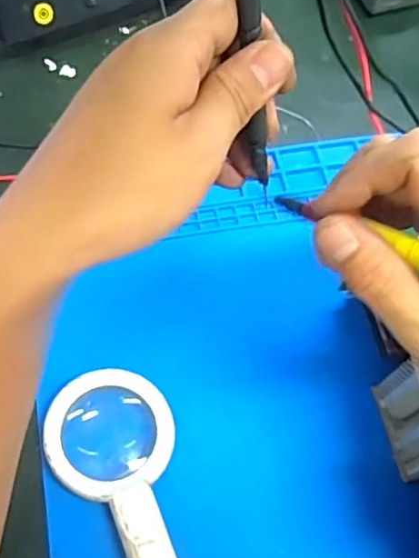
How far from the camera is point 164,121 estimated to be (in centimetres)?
20.9

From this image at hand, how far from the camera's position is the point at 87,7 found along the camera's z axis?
0.518 meters

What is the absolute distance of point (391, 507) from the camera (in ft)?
1.257

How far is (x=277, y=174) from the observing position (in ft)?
1.025

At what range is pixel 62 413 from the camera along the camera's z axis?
37.6 cm

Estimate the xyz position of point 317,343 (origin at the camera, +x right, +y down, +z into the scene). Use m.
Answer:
(0.071, 0.043, 0.419)

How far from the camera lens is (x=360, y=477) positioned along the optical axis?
1.287 ft

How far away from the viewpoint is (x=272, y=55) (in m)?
0.241

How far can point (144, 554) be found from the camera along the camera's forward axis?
33.9 centimetres

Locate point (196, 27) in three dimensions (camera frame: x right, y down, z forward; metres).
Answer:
(-0.005, -0.090, 0.223)

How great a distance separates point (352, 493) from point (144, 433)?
0.442 ft

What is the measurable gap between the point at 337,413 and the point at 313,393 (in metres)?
0.020

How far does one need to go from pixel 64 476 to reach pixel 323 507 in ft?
0.526

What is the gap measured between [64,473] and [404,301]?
0.228 metres

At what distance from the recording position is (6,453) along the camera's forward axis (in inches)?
10.36

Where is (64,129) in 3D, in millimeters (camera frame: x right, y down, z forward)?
(-51, -52, 214)
